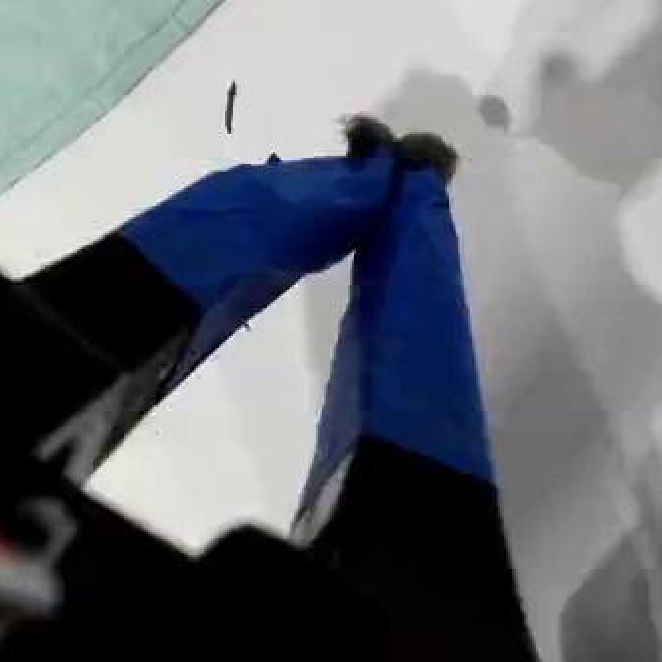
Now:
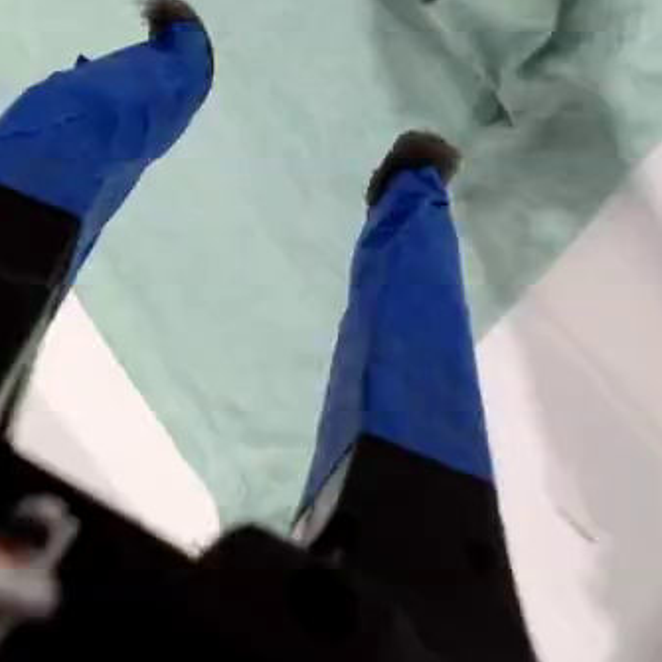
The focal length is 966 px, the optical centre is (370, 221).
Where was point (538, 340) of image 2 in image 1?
out of view
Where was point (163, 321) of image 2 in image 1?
out of view
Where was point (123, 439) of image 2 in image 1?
out of view
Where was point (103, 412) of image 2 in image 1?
out of view
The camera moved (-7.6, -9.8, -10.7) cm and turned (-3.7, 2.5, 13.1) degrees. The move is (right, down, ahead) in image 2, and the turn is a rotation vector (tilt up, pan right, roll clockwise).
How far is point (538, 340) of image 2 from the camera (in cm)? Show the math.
Same point in image 1: out of view, so can't triangulate
Estimated depth ≈ 29.9 cm
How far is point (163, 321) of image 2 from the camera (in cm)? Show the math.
Same point in image 1: out of view, so can't triangulate
Estimated depth ≈ 36.4 cm
